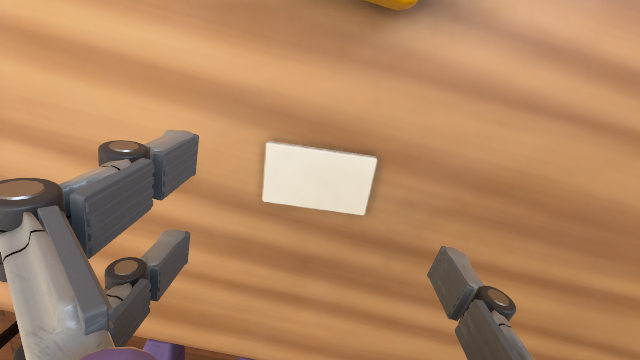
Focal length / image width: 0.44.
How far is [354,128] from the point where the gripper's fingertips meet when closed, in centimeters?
8.4

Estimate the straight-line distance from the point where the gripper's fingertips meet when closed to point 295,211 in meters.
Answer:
0.08

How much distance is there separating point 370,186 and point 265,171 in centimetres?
7.7

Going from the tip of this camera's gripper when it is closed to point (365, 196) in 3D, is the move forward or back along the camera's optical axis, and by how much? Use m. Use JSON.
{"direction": "forward", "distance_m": 0.064}

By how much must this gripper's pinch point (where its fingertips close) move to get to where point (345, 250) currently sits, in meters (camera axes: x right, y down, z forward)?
(0.023, 0.031, 0.090)

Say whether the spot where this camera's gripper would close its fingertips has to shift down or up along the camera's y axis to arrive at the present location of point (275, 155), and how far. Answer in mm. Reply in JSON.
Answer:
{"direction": "up", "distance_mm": 45}

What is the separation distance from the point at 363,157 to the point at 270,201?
0.08m

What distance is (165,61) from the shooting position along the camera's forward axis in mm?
188

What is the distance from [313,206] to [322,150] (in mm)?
44

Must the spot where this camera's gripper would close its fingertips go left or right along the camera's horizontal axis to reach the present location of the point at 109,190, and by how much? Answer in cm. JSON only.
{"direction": "left", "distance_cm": 5.7}

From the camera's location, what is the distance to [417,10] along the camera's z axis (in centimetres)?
17.3

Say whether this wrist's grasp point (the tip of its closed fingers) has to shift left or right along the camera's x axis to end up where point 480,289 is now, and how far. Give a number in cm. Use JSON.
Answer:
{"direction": "right", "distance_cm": 7.0}

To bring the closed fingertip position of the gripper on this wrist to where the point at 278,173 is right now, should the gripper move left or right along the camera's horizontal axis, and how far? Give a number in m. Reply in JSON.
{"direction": "left", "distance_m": 0.028}

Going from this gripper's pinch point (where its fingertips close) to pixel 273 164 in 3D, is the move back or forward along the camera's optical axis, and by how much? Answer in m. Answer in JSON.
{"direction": "forward", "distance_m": 0.056}

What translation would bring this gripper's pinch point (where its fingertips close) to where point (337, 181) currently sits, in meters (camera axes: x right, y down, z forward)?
(0.014, -0.026, 0.059)

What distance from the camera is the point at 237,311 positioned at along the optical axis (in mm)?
273

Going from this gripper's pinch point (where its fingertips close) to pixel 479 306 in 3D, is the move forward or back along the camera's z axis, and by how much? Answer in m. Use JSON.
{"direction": "back", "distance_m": 0.037}

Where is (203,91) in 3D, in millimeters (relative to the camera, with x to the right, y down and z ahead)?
(-78, -59, 195)

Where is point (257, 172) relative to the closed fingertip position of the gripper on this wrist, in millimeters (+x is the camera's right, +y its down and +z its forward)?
(-45, -33, 65)

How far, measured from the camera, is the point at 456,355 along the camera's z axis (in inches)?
11.30
